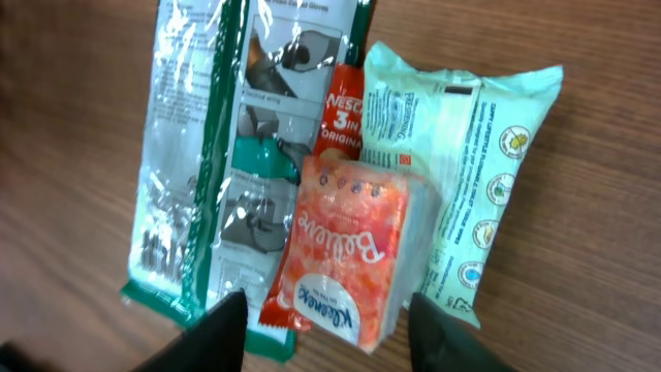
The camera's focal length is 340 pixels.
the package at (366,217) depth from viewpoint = 13 centimetres.
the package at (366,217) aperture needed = 6 centimetres.
